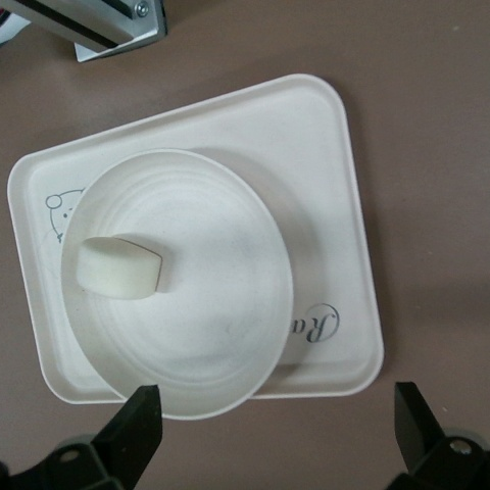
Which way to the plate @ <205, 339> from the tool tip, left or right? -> Left, no doubt.
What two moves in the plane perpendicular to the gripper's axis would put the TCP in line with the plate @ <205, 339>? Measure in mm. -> Shift 66 mm to the left and 30 mm down.
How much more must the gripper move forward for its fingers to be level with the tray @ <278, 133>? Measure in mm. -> About 129 mm along the axis.
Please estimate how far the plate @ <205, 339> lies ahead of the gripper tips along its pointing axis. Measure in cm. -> About 14.5 cm along the axis.
